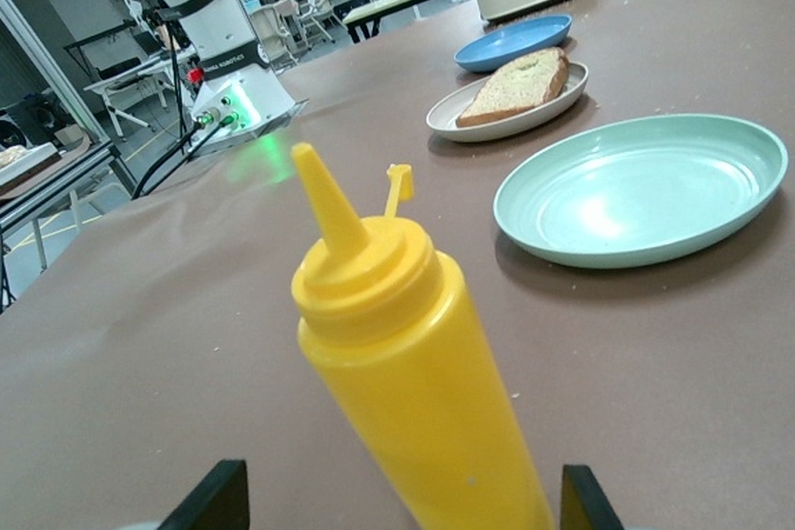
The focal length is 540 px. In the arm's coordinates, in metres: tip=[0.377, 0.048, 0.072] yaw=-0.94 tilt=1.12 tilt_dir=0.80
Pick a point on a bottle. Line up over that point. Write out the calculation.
Bottle: pixel (416, 389)
Going straight down, the gripper lands at: (409, 475)
Error right in the image ≈ 0.017 m
Error up in the image ≈ -0.005 m (measured parallel to the ground, though from here the point appears above the landing spot)
Image right, in the arm's axes = (cos(yaw), sin(yaw)) = (cos(-0.94), sin(-0.94)) = (0.590, -0.808)
Image up, in the arm's axes = (-sin(yaw), cos(yaw)) = (0.808, 0.590)
Move = error right · image right + error up · image up = 0.017 · (0.590, -0.808) + (-0.005) · (0.808, 0.590) = (0.006, -0.017) m
Target = tip + move = (0.377, 0.048) + (0.006, -0.017) = (0.383, 0.031) m
Distance to move = √(0.006² + (-0.017)²) = 0.018 m
Lined up to begin with (within 0.02 m)? 0.018 < 0.02, so yes
